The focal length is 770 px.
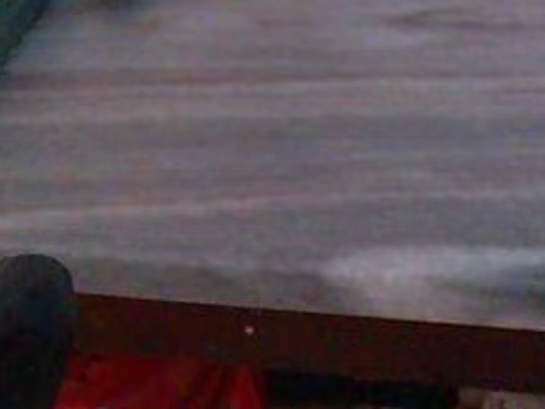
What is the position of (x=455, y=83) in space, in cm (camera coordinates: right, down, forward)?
(5.2, -3.4, 22.3)

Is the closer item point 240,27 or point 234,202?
point 234,202

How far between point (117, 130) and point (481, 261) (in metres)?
0.104

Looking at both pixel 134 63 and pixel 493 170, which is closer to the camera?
pixel 493 170

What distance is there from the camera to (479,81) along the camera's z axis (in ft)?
0.732

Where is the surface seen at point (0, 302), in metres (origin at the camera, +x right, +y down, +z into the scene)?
(-0.029, 0.011, 0.081)

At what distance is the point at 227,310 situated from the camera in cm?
18.2

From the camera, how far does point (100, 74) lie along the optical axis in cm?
23.5

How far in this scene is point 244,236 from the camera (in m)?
0.180

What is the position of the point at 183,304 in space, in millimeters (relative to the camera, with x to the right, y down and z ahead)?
(-21, 24, 183)

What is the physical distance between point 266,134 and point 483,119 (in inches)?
2.30

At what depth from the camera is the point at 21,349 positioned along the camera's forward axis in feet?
0.267

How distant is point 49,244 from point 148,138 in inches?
1.72

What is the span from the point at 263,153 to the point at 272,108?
2.0cm

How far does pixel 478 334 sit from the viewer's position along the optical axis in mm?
174

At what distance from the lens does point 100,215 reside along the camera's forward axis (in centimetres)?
18.7

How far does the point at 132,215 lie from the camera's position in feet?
0.612

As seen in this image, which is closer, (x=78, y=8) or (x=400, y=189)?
(x=400, y=189)

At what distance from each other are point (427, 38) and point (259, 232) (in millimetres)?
99

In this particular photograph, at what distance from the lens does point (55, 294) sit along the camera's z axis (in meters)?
0.096

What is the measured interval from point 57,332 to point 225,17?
0.179 meters
